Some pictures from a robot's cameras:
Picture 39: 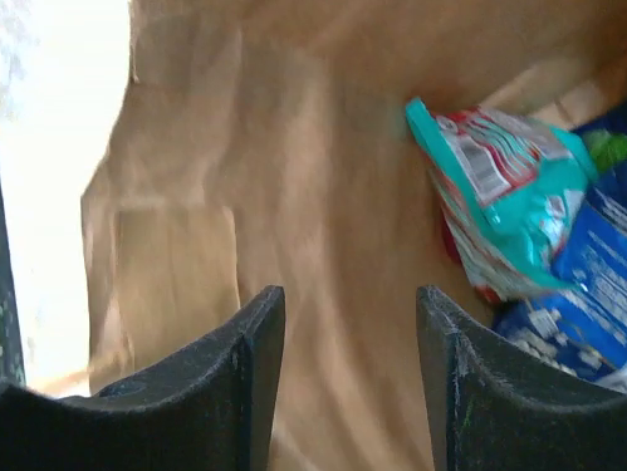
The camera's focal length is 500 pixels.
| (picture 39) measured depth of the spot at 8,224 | 312 millimetres |
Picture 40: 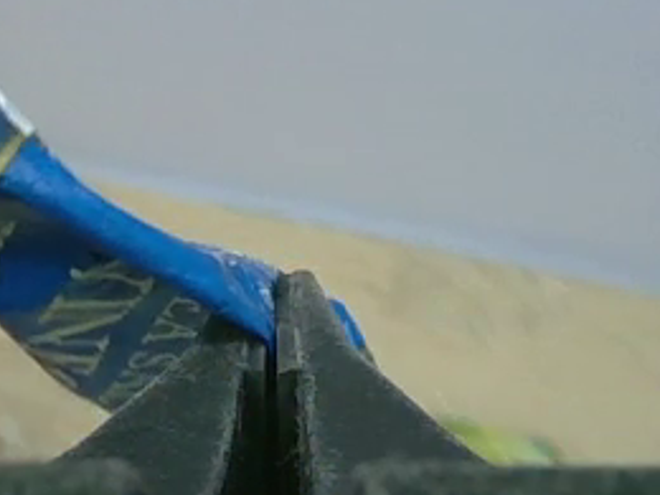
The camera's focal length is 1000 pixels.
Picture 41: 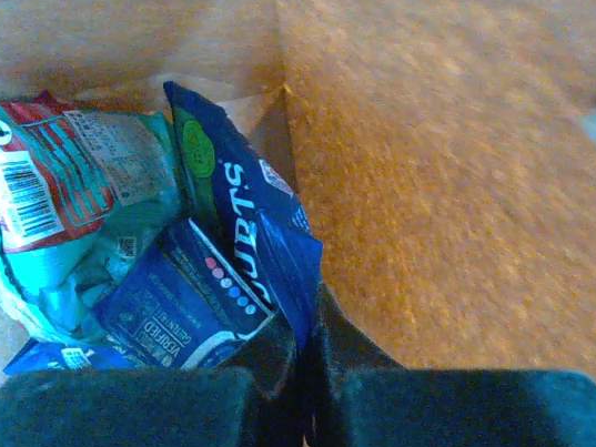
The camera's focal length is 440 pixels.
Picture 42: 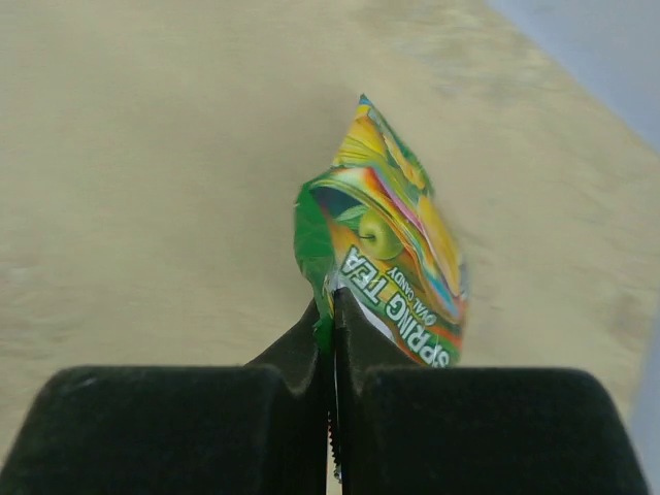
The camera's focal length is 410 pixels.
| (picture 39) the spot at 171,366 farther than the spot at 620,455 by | 50 millimetres |
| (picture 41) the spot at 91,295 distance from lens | 193 millimetres |
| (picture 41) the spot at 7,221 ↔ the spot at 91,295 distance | 45 millimetres |
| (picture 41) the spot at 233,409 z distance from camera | 34 millimetres |
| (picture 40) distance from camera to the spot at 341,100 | 742 millimetres |
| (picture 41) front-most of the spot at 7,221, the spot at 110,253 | the spot at 7,221 |
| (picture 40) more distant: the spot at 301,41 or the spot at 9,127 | the spot at 301,41 |
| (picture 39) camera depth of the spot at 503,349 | 91 millimetres |
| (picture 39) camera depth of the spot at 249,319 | 115 millimetres |
